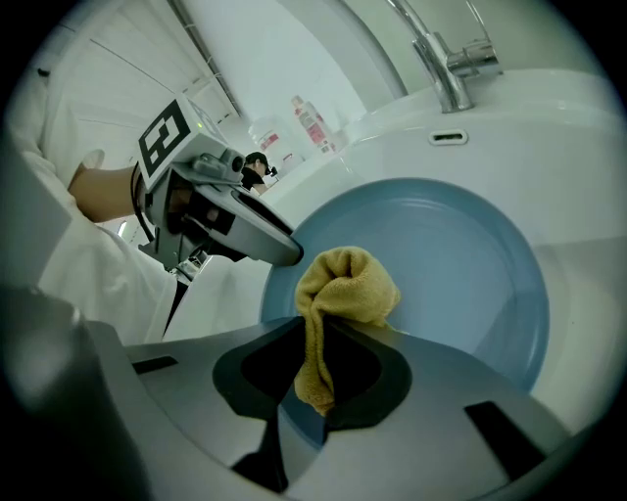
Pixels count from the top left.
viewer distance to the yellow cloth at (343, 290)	97 millimetres.
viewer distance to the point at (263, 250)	119 millimetres.
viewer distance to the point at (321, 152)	435 millimetres.
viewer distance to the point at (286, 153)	1286 millimetres.
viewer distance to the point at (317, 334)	98 millimetres.
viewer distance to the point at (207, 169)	102 millimetres.
